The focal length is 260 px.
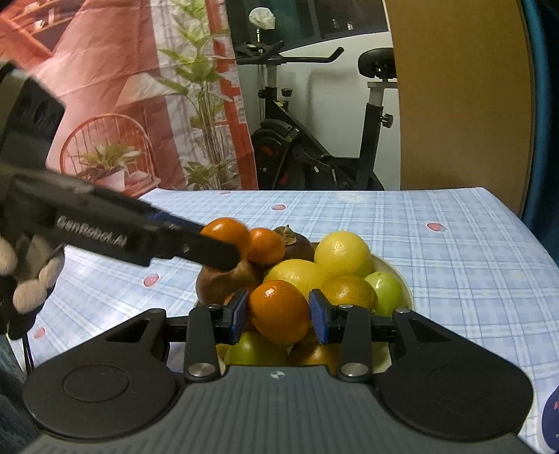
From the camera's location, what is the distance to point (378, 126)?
88.8 cm

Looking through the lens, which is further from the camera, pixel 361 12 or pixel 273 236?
pixel 361 12

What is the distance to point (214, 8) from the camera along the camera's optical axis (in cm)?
90.8

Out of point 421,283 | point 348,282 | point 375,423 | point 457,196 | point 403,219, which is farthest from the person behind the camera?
point 457,196

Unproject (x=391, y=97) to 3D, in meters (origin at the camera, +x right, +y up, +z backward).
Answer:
(0.527, 0.605, -1.012)

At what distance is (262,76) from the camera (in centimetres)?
152.8

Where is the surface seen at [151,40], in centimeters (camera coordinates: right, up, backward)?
(-53.4, 80.3, -80.0)

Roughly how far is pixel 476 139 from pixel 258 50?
3.908ft

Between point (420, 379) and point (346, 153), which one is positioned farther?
point (346, 153)

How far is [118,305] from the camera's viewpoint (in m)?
0.286

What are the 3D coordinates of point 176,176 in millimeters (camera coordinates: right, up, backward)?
(-452, 235, -1098)

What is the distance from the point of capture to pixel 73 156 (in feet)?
2.483

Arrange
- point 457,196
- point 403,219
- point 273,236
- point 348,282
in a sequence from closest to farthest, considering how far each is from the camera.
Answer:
point 348,282, point 273,236, point 403,219, point 457,196

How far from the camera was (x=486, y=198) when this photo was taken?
384mm

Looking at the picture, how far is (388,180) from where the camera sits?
1231 millimetres

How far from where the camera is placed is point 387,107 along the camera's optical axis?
3.432ft

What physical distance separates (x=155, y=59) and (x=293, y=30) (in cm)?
98.1

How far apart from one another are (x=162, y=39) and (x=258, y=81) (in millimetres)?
794

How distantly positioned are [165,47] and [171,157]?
0.512 m

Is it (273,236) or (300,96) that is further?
(300,96)

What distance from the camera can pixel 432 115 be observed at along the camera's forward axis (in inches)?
17.70

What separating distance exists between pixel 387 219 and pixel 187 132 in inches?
38.96

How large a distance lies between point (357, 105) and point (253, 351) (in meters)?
1.330
